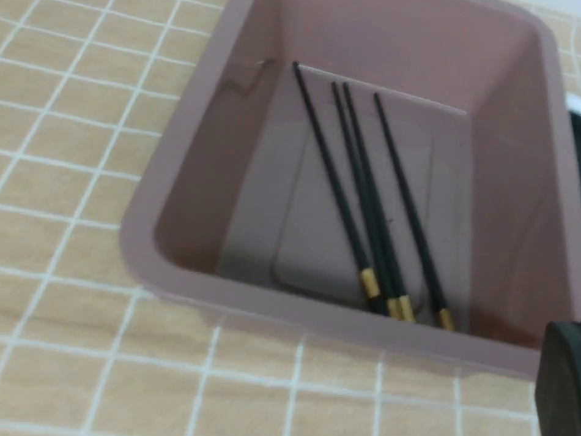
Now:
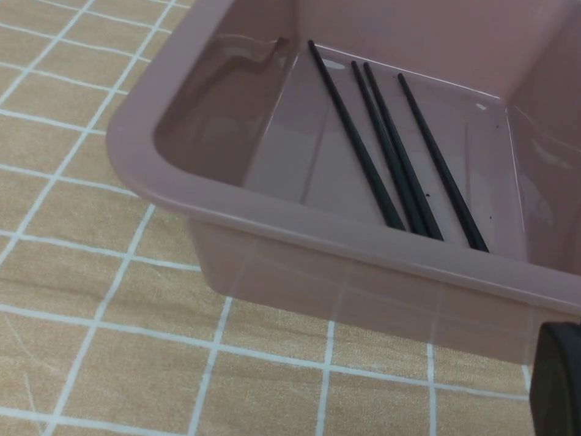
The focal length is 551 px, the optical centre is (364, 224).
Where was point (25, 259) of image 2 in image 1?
[55, 298]
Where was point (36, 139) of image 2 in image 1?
[55, 184]
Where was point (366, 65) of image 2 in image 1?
[345, 86]
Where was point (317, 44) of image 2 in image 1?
[301, 64]
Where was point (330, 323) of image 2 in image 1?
[299, 347]
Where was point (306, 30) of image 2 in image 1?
[291, 49]
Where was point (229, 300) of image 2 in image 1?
[217, 329]
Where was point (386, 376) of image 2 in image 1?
[342, 391]
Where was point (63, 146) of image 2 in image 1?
[79, 188]
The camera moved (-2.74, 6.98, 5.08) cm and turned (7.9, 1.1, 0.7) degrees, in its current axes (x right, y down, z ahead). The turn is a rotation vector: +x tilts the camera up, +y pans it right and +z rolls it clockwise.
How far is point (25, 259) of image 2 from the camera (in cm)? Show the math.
Match in image 1: (55, 298)
Lens distortion: small
With the camera's turn undone = (55, 298) rotated by (-7.9, -1.1, -0.7) degrees = (33, 383)
Shift in y = 383 − 259 = 124 px
Pixels from centre = 383 − 224 = 159 px
Depth = (focal length × move down − pixels from centre × move ahead) / shift = (551 × 6.98 − 159 × 5.08) / 124 = (3845.98 − 807.72) / 124 = 3038.26 / 124 = 24.5 cm
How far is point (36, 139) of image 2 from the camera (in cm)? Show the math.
Match in image 1: (55, 184)
Lens distortion: small
With the camera's turn undone = (55, 184) rotated by (-7.9, -1.1, -0.7) degrees = (41, 264)
Shift in y = 264 − 139 = 125 px
Pixels from centre = 264 − 224 = 40 px
Depth = (focal length × move down − pixels from centre × move ahead) / shift = (551 × 6.98 − 40 × 5.08) / 125 = (3845.98 − 203.2) / 125 = 3642.78 / 125 = 29.1 cm
